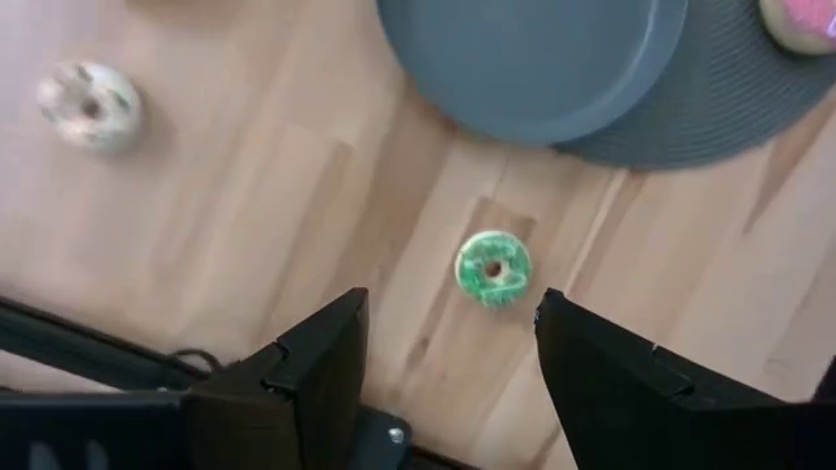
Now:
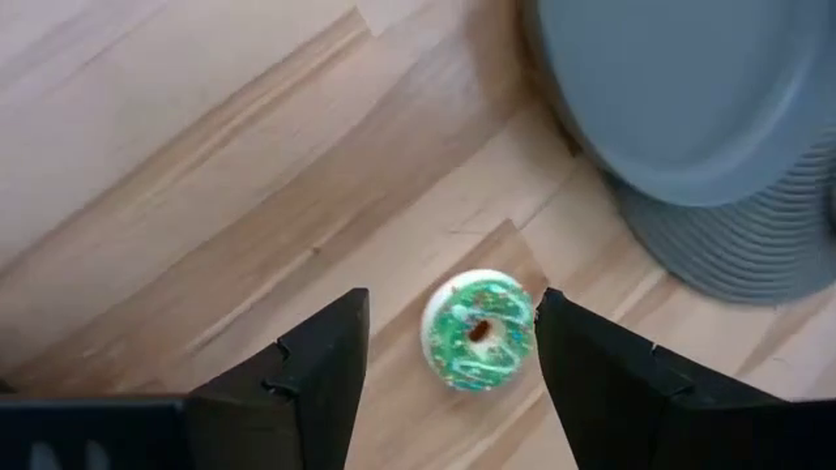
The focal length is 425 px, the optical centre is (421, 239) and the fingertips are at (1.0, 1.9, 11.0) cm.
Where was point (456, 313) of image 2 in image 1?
[467, 266]
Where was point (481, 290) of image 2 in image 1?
[477, 247]
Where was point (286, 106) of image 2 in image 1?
[336, 200]
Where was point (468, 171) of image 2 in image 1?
[444, 183]
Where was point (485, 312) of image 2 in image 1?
[484, 258]
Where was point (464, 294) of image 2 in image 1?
[468, 253]
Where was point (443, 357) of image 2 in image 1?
[473, 292]
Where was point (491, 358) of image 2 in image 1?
[506, 282]
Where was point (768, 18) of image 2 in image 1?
out of view
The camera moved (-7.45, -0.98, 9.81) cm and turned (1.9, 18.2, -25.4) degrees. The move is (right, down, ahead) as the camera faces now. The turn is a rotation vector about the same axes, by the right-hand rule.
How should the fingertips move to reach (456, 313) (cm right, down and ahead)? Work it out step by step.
Match in image 1: (467, 266)
Lens distortion: small
With the camera's turn undone = (467, 266) rotated by (-1.9, -18.2, 25.4) degrees = (315, 268)
Disparity in x = 315 - 456 = -141 px
Pixels from centre = 315 - 421 = -106 px
Depth = (focal length * move right - pixels from centre * move ahead) / disparity = (425 * (-7.45) - (-106) * 9.81) / (-141) = (-3166.25 - (-1039.86)) / (-141) = -2126.39 / (-141) = 15.1 cm
Right of the camera = (x - centre x) * depth / focal length = (456 - 421) * 15.1 / 425 = 1.2 cm
Down from the camera = (y - centre y) * depth / focal length = (313 - 239) * 15.1 / 425 = 2.6 cm
From the fingertips = (right, down, depth) - fingertips = (1.2, 2.6, 15.1) - (1.0, 1.9, 11.0) = (0.2, 0.7, 4.1) cm
Would the fingertips close on that exact spot? no
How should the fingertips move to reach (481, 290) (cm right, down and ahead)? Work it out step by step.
Match in image 1: (477, 247)
Lens distortion: small
With the camera's turn undone = (477, 247) rotated by (-1.9, -18.2, 25.4) degrees = (333, 255)
Disparity in x = 333 - 481 = -148 px
Pixels from centre = 333 - 421 = -88 px
Depth = (focal length * move right - pixels from centre * move ahead) / disparity = (425 * (-7.45) - (-88) * 9.81) / (-148) = (-3166.25 - (-863.28)) / (-148) = -2302.97 / (-148) = 15.6 cm
Right of the camera = (x - centre x) * depth / focal length = (481 - 421) * 15.6 / 425 = 2.2 cm
Down from the camera = (y - centre y) * depth / focal length = (290 - 239) * 15.6 / 425 = 1.9 cm
From the fingertips = (right, down, depth) - fingertips = (2.2, 1.9, 15.6) - (1.0, 1.9, 11.0) = (1.2, 0.0, 4.6) cm
Would the fingertips close on that exact spot? no
